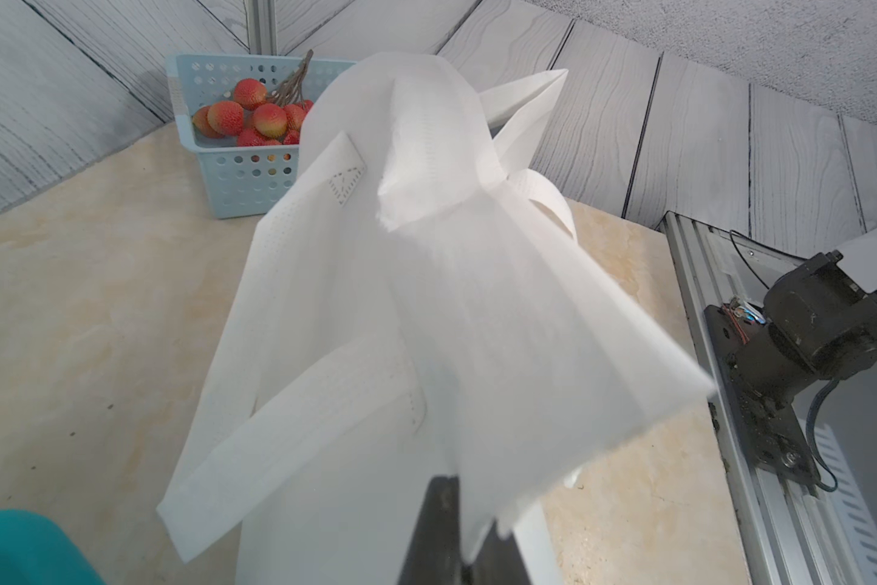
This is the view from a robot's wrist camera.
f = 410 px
the blue basket at <251, 175> along-axis offset from the jaw tips - 0.33 meters
required lateral move for the blue basket at <251, 175> - left
